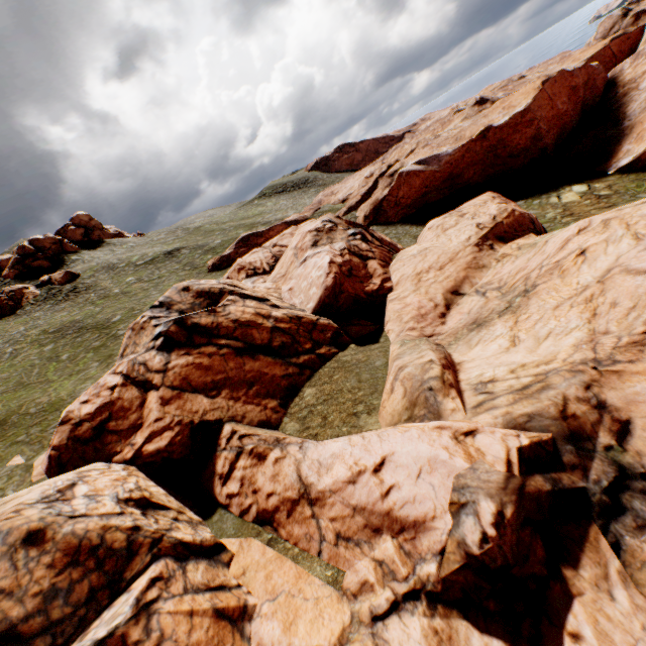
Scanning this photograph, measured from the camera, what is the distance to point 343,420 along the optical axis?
16531 millimetres

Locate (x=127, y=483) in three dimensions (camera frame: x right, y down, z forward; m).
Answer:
(-7.89, 6.50, 13.05)

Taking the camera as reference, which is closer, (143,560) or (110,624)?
(110,624)

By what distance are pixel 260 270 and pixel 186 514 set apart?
25.6 metres

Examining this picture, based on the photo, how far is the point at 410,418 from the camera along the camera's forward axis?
45.6 feet

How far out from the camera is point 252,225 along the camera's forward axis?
191 ft

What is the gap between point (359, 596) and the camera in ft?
33.0

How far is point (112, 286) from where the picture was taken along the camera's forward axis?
155ft

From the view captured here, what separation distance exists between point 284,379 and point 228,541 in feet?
27.6

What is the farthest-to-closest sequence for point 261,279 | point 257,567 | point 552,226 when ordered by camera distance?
point 261,279 → point 552,226 → point 257,567

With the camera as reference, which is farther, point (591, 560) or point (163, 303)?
point (163, 303)

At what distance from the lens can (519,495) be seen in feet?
30.8

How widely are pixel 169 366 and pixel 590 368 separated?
19187 millimetres

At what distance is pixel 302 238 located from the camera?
3067 centimetres

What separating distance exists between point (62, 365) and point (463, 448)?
115ft

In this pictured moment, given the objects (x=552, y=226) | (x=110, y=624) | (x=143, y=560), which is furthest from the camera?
(x=552, y=226)

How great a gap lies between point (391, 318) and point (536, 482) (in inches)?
538

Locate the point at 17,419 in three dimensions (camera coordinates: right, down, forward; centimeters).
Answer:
(-2227, 703, 2356)

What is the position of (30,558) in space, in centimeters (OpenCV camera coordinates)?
(-826, 666, 913)

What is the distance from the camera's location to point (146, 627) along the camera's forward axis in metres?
8.53

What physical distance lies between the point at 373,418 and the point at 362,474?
3.98 meters

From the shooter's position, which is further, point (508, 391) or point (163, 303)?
point (163, 303)

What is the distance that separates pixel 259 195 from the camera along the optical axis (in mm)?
78125
